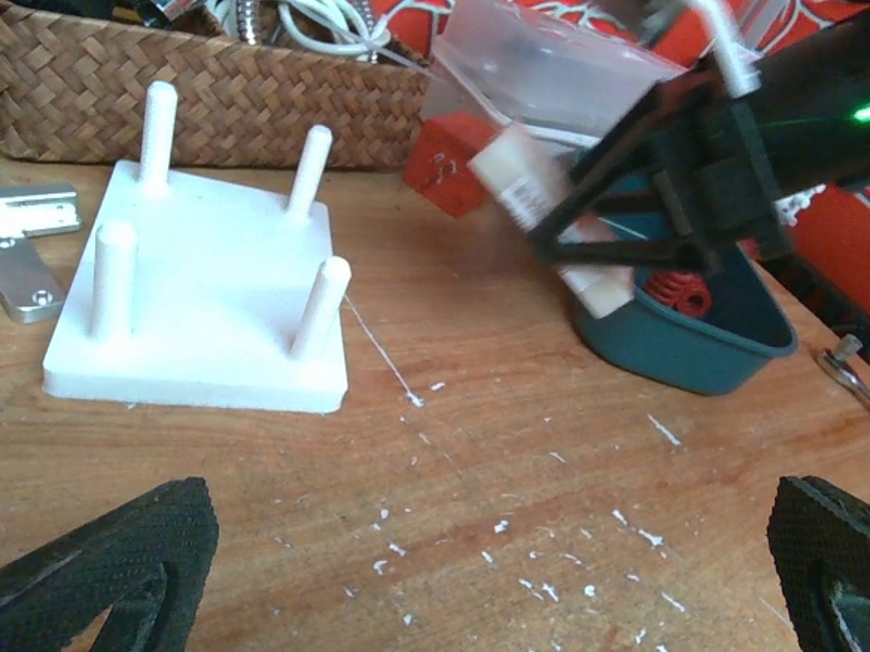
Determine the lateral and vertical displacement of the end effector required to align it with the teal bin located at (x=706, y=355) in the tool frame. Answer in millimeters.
The alignment correction needed for the teal bin located at (x=706, y=355) in the tool frame is 144 millimeters right and 128 millimeters down.
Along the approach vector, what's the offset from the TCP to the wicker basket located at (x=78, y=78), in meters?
Along the gripper's pointing direction, the wicker basket located at (x=78, y=78) lies ahead of the fingertips by 0.243 meters.
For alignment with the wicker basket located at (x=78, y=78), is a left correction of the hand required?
Yes
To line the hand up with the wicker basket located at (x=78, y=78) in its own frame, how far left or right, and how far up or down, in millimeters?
Aligning the claw with the wicker basket located at (x=78, y=78) in the end effector's frame takes 214 millimeters left and 48 millimeters up.
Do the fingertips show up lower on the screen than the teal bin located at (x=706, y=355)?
Yes.
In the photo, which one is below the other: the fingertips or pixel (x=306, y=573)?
In the photo, pixel (x=306, y=573) is below the fingertips.
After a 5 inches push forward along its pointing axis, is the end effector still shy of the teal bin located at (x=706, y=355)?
Yes
